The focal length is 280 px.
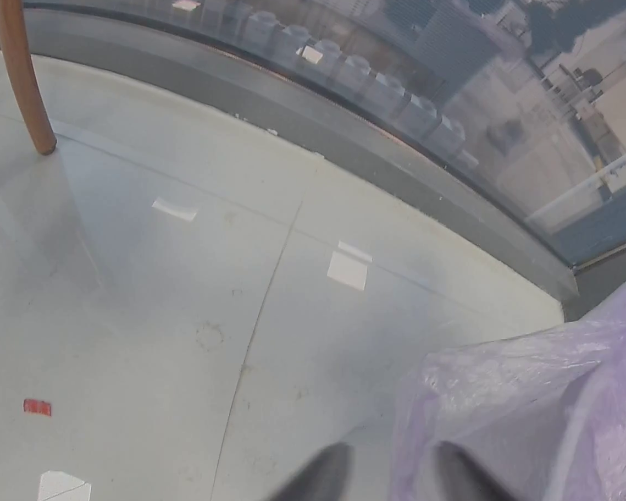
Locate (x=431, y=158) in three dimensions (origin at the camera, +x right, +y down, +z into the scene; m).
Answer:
(0.201, -0.168, 0.470)

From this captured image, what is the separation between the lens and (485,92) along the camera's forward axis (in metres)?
0.355

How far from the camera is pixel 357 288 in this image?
0.342 m

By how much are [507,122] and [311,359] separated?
0.449m

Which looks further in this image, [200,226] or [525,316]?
[525,316]

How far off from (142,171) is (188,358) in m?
0.211

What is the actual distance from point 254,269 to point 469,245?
39.0 cm

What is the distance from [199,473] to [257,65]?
499 mm

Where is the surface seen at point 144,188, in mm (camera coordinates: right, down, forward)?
(-183, -71, 301)

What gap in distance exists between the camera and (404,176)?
41.8 cm

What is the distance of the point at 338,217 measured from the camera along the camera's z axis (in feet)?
1.275

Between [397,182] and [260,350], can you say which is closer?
[260,350]

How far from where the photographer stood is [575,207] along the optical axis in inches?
16.37

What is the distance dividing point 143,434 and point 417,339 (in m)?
0.318

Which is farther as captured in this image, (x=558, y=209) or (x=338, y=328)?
(x=558, y=209)

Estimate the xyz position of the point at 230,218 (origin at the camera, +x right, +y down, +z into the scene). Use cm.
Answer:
(-9.2, -3.7, 32.3)

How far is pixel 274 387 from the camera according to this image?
9.93 inches

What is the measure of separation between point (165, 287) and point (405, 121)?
1.345 feet

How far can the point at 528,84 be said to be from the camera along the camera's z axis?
0.316 metres

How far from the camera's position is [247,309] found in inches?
11.04

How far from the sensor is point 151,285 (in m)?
0.258
